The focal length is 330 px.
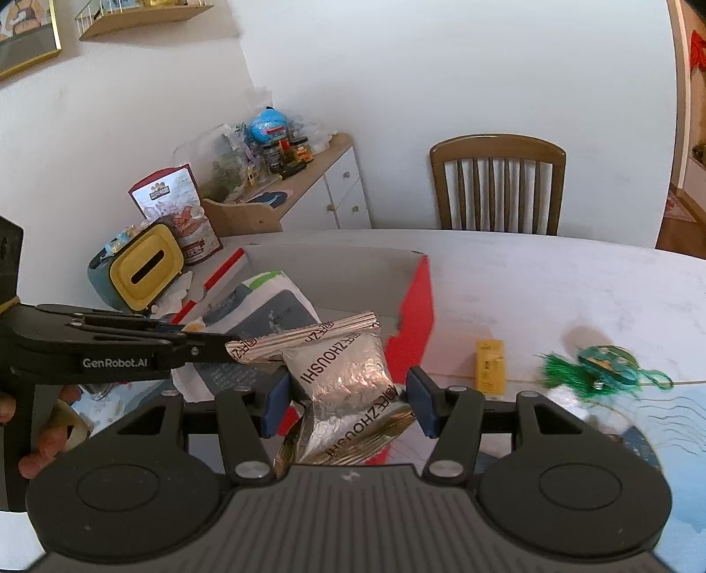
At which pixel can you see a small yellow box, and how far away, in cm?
(489,366), 31.3 cm

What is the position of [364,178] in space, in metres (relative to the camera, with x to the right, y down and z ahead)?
(0.056, -0.454, 1.238)

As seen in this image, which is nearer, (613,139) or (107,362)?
(107,362)

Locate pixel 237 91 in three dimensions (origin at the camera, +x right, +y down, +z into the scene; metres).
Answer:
(-0.413, -0.747, 0.997)

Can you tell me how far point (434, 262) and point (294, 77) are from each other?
3.194 feet

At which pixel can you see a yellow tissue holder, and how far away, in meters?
(145, 265), 0.575 meters

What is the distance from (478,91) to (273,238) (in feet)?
2.69

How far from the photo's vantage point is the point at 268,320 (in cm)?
22.7

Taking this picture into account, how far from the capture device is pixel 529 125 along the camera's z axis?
0.89 meters

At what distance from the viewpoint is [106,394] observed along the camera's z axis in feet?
1.45

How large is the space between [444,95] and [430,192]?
1.250ft

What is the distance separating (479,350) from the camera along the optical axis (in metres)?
0.33

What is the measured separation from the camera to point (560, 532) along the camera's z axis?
0.111 ft

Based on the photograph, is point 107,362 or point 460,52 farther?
point 460,52

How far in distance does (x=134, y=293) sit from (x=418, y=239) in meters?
0.56

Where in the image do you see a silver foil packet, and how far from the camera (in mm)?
[342, 375], 128 mm

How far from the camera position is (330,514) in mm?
45

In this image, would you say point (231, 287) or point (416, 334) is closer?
point (416, 334)

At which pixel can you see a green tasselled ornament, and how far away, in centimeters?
[604, 359], 25.9 centimeters

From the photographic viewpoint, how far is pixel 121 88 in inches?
22.77

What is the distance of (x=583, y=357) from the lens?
285 mm
